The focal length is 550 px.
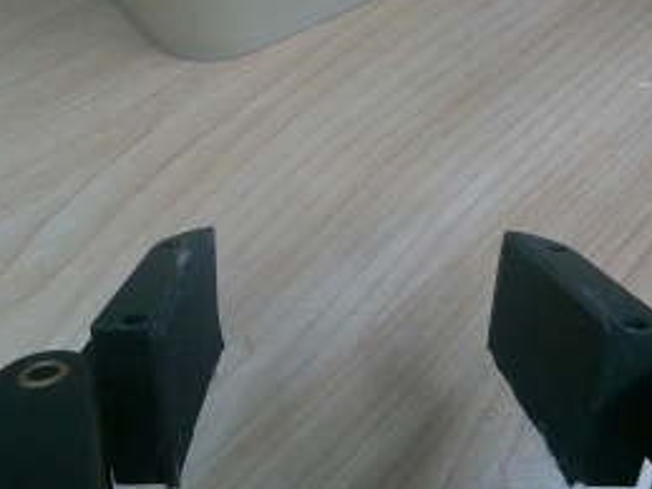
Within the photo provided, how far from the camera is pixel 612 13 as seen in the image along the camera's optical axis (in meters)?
0.185

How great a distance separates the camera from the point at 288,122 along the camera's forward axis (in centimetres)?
15.9

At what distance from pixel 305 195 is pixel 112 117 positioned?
0.064 metres

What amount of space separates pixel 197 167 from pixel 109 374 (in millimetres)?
90

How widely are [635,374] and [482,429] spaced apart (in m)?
0.051

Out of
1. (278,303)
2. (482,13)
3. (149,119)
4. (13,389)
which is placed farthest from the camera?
(482,13)

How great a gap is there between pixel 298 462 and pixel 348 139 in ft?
0.286

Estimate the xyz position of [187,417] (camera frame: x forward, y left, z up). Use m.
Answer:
(0.081, 0.021, -0.026)

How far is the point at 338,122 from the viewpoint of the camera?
0.159 metres

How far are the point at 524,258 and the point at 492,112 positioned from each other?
0.278 feet

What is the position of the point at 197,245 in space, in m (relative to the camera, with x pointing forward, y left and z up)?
(0.090, 0.021, 0.000)

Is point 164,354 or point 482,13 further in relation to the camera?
point 482,13

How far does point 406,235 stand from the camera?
141 mm

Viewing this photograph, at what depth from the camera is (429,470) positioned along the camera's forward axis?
0.368ft

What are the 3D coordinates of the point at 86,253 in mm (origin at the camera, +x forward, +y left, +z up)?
(137, 61, -2)

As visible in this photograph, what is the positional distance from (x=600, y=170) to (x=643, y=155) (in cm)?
1.4

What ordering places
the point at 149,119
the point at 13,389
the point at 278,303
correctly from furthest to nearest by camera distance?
1. the point at 149,119
2. the point at 278,303
3. the point at 13,389

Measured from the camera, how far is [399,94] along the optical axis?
6.50 inches

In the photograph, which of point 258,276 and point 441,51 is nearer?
point 258,276

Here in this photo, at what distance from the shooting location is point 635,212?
0.145 meters

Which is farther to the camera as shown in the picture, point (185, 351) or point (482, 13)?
point (482, 13)

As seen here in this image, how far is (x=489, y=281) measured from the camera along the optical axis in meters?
0.134

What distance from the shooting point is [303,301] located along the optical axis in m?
0.131
